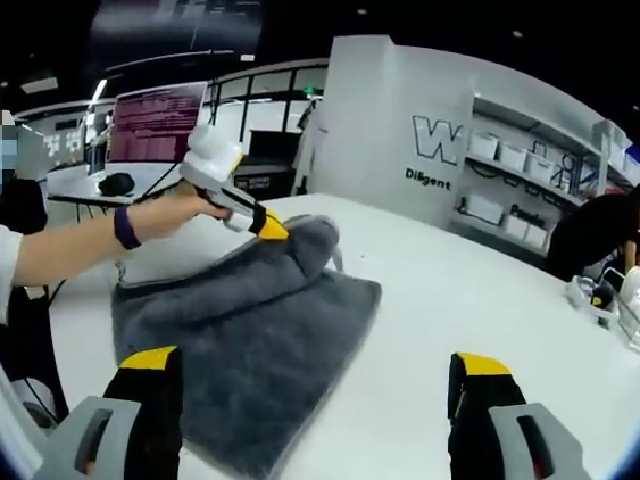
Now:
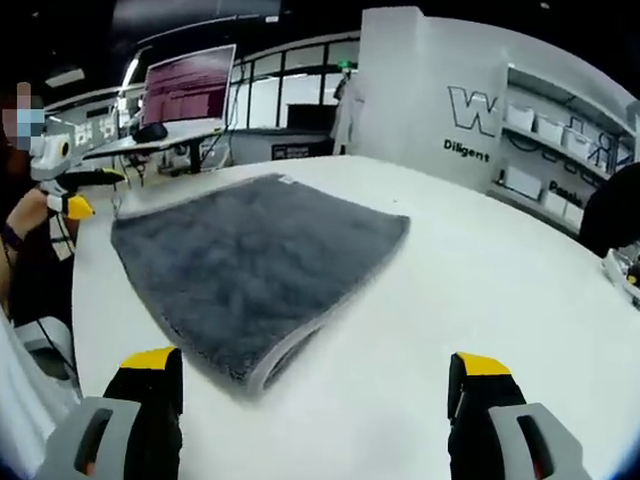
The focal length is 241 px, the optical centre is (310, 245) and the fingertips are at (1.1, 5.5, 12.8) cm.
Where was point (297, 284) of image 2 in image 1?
[285, 376]
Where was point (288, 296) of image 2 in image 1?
[278, 390]
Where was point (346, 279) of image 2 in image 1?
[330, 365]
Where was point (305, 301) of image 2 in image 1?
[296, 397]
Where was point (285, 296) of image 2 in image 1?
[276, 390]
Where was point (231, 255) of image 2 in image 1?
[218, 347]
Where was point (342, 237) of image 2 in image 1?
[320, 314]
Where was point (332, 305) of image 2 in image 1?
[321, 396]
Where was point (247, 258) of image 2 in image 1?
[234, 350]
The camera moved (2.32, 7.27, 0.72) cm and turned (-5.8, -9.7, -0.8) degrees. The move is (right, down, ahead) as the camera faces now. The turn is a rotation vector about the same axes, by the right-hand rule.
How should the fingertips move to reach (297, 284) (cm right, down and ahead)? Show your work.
Match in image 1: (285, 376)
Lens distortion: too large to triangulate
Estimated depth ≈ 21.7 cm
Right of the camera = (x - centre x) × depth / focal length = (297 - 310) × 21.7 / 241 = -1.2 cm
Down from the camera = (y - centre y) × depth / focal length = (284 - 245) × 21.7 / 241 = 3.5 cm
Offset = (right, down, depth) - fingertips = (-1.2, 3.5, 21.7) - (1.1, 5.5, 12.8) = (-2.3, -2.0, 8.9) cm
If I closed now, would that point be between the fingertips? no
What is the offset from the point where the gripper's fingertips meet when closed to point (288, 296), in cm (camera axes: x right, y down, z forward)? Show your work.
Match in image 1: (278, 390)
Lens distortion: too large to triangulate
Estimated depth ≈ 20.2 cm
Right of the camera = (x - centre x) × depth / focal length = (288 - 310) × 20.2 / 241 = -1.8 cm
Down from the camera = (y - centre y) × depth / focal length = (296 - 245) × 20.2 / 241 = 4.3 cm
Offset = (right, down, depth) - fingertips = (-1.8, 4.3, 20.2) - (1.1, 5.5, 12.8) = (-2.9, -1.2, 7.4) cm
If I closed now, would that point be between the fingertips? no
